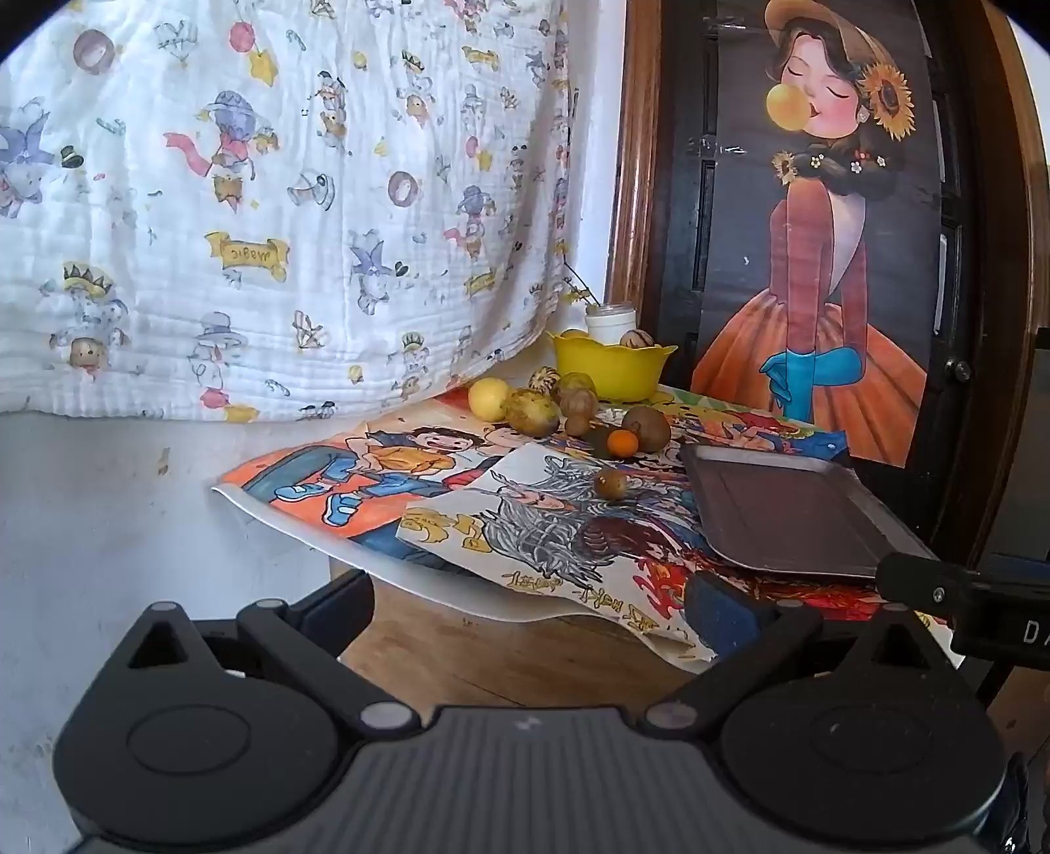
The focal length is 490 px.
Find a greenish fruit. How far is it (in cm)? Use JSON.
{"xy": [531, 411], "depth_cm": 51.5}
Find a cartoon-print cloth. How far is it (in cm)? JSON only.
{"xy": [262, 196], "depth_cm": 26.4}
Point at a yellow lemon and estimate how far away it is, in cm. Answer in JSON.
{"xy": [489, 399], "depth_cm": 55.8}
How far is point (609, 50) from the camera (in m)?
0.73
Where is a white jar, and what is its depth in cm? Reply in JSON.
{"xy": [609, 319], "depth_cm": 71.7}
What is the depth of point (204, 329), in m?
0.26
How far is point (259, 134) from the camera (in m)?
0.24
